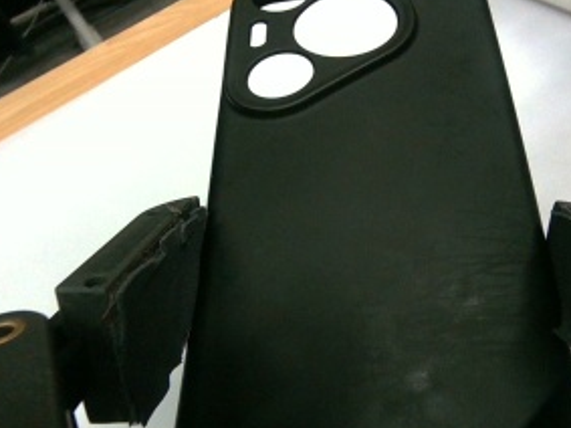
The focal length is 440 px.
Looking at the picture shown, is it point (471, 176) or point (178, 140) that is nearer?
point (471, 176)

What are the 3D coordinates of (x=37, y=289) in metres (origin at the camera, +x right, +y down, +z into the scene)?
(-0.134, 0.041, 0.252)

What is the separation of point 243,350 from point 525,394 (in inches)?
1.86

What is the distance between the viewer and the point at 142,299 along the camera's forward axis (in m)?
0.069

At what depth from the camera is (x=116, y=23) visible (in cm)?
168.6

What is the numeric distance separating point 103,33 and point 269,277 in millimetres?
1838

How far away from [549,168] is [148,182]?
232mm

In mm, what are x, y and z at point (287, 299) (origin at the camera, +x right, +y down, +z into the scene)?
(1, 15, 78)

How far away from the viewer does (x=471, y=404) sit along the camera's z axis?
0.067 m

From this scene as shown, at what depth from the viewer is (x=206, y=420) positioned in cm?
7.3

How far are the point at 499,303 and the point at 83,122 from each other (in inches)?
12.80

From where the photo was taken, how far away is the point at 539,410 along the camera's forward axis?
66mm

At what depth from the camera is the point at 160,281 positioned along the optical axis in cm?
7.4

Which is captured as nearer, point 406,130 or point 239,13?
point 406,130

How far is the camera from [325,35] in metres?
0.104

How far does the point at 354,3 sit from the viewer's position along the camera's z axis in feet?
0.354

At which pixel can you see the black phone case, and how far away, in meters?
(370, 231), 0.082 meters

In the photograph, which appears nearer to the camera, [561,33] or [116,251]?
[116,251]
